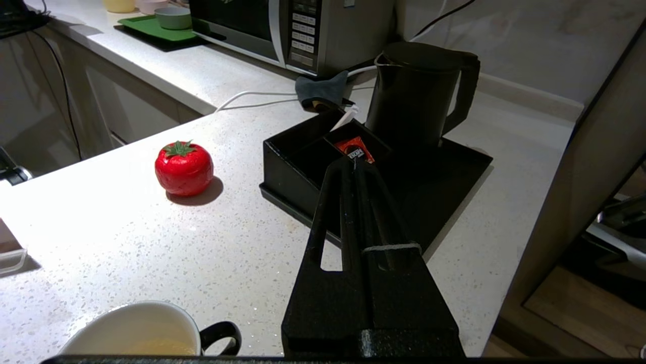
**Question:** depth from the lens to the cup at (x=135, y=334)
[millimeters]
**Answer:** Its depth is about 239mm.

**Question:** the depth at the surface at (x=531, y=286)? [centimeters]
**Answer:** The camera is 106.2cm from the surface at (x=531, y=286).

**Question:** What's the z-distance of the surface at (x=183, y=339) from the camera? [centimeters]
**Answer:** Estimated at 24.3cm.

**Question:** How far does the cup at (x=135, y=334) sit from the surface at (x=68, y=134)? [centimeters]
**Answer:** roughly 168.3cm

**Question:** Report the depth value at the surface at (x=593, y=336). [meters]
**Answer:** 1.223m, roughly.

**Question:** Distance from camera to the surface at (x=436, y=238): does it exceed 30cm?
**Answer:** yes

